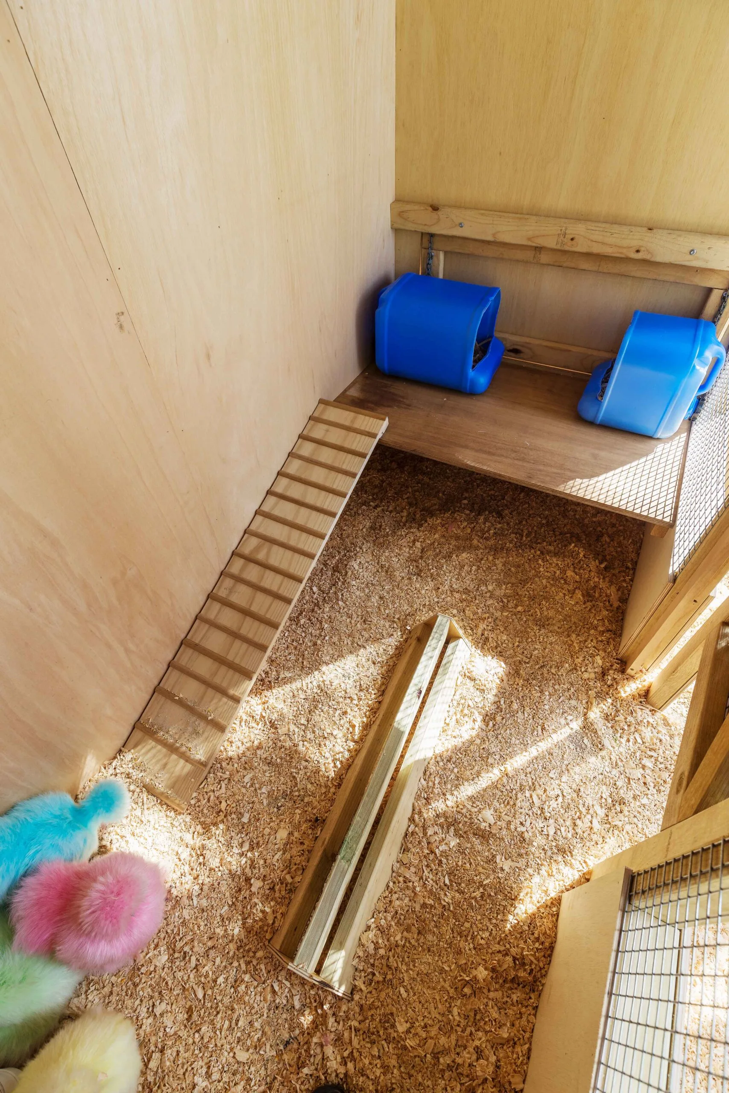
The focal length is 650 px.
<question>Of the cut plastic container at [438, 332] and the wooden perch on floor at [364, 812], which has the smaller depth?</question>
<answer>The wooden perch on floor.</answer>
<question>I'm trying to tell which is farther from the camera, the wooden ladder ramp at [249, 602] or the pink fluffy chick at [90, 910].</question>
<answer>The wooden ladder ramp.</answer>
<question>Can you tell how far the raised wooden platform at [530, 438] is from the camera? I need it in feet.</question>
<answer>5.3 feet.</answer>
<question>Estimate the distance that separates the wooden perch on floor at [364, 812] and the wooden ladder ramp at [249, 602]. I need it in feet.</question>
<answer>1.6 feet.</answer>
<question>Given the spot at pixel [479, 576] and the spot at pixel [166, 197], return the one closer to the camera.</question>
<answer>The spot at pixel [166, 197].</answer>
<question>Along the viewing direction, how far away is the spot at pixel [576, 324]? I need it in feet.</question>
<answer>5.7 feet.</answer>
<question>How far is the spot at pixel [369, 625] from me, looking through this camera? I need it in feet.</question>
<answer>5.1 feet.</answer>
